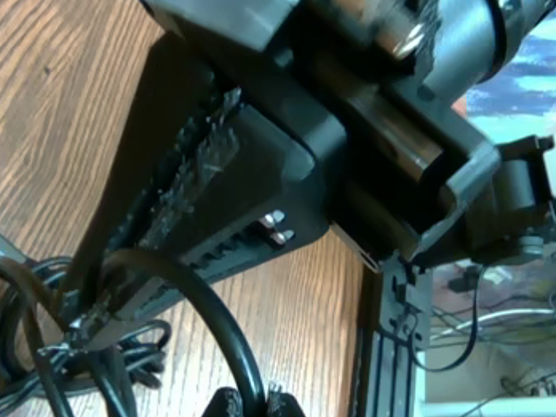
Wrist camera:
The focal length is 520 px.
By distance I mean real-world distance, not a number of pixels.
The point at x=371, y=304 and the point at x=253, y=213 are 361 mm apart.
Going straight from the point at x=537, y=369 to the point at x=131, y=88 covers 2396 mm.
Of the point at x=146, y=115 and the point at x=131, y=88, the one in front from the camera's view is the point at x=146, y=115.
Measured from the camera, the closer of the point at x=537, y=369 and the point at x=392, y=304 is the point at x=392, y=304.
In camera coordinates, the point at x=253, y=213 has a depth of 117 mm.
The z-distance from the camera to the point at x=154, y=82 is 125 mm.
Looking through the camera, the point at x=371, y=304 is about 457 mm away.
